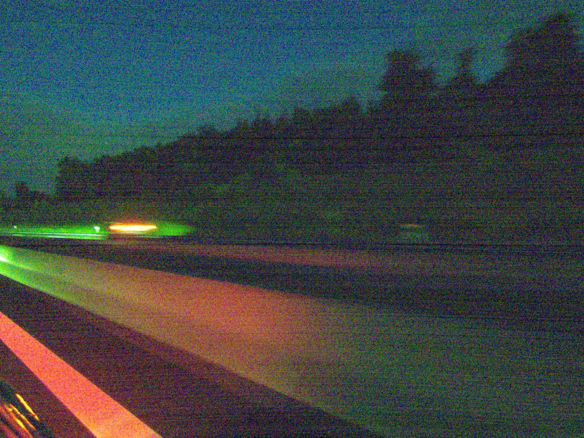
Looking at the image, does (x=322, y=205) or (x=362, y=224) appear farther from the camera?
(x=322, y=205)

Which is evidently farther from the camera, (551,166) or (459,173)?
(459,173)

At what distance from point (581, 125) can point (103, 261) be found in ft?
173

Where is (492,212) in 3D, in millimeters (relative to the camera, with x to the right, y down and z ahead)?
(12919, -429, 23021)

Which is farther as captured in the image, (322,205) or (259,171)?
(259,171)

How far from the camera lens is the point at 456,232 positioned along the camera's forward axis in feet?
73.7

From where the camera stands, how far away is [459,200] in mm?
26171

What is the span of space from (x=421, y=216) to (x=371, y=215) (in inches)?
164

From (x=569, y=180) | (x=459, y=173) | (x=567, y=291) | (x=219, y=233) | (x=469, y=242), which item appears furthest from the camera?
(x=219, y=233)

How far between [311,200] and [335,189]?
2.75 metres

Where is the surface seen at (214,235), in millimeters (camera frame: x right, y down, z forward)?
(-7504, 1531, 35611)

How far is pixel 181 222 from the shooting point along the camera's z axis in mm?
47623

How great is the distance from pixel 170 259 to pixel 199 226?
119 ft

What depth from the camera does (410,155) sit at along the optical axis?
173ft

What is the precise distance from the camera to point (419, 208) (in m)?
27.4

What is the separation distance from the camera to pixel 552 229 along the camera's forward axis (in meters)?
19.5

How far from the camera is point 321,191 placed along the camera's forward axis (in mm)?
38546

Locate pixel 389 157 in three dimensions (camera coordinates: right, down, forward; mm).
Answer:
(15743, -9615, 58495)

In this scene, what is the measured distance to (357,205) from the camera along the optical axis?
1270 inches

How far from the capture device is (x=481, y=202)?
24.6m

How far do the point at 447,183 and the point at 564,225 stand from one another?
1012 centimetres

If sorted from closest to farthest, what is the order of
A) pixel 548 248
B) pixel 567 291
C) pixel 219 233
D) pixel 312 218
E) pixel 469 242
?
pixel 567 291 → pixel 548 248 → pixel 469 242 → pixel 312 218 → pixel 219 233

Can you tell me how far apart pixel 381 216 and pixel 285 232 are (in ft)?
28.0
